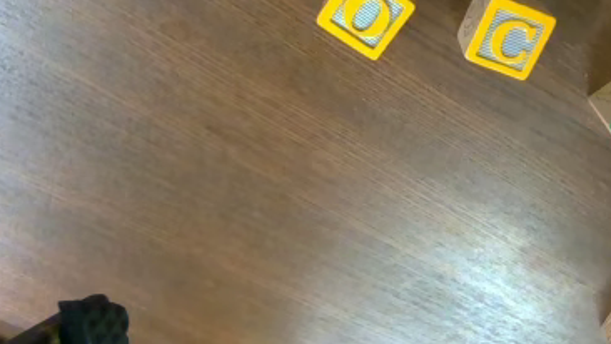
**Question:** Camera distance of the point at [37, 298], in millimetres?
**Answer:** It's roughly 376 mm from the lens.

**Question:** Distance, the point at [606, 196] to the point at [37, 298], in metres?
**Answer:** Best guess: 0.351 m.

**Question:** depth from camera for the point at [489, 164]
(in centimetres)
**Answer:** 27.9 cm.

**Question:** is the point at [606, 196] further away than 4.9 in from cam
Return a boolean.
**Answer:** true

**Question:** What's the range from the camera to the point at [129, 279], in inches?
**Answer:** That's 14.1 in.

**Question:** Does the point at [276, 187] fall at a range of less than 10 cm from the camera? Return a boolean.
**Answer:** false

